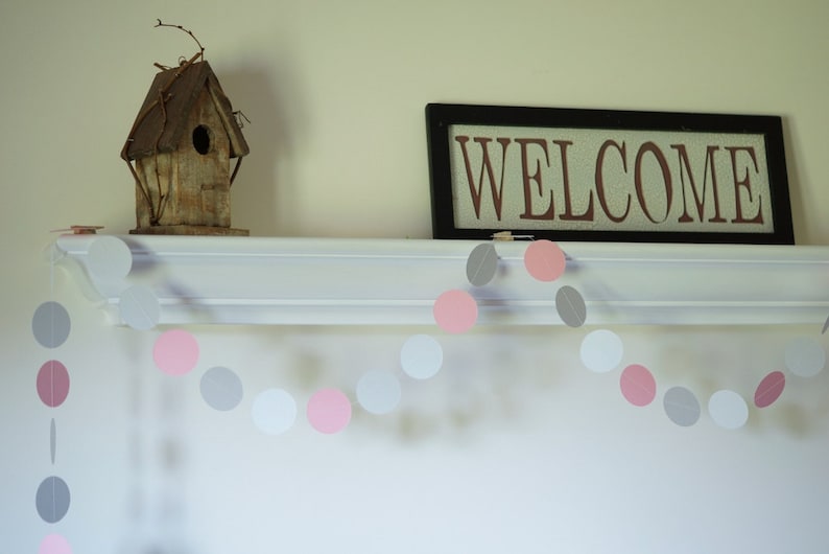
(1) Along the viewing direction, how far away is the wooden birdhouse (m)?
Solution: 1.47 m
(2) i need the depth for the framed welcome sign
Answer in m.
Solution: 1.65 m
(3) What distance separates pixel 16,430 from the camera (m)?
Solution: 1.51 m
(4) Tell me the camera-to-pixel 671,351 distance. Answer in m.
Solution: 1.67 m
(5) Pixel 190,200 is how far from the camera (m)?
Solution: 1.47 m
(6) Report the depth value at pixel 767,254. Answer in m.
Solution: 1.55 m
